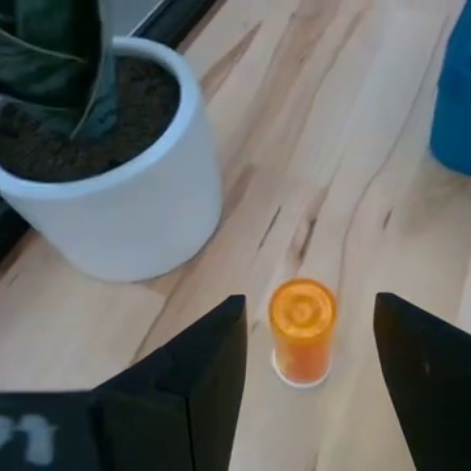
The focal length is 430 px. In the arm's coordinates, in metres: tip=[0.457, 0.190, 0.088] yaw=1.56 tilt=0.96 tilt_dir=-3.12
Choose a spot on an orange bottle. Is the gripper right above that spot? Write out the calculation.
Orange bottle: pixel (301, 331)
Spot straight below the gripper: (312, 402)
Offset right in the picture ≈ -0.004 m
Offset up in the picture ≈ 0.006 m
Picture right, in the arm's axes = (cos(yaw), sin(yaw)) = (cos(1.56), sin(1.56)) = (0.011, 1.000)
Picture up, in the arm's axes = (-sin(yaw), cos(yaw)) = (-1.000, 0.011)
Move = offset right * picture right + offset up * picture up = -0.004 * (0.011, 1.000) + 0.006 * (-1.000, 0.011) = (-0.006, -0.004) m
Target = tip + move = (0.457, 0.190) + (-0.006, -0.004) = (0.451, 0.186) m
Length of the move = sqrt((-0.006)^2 + (-0.004)^2) = 0.007 m
Lined up (within 0.02 m)? 0.007 < 0.02, so yes
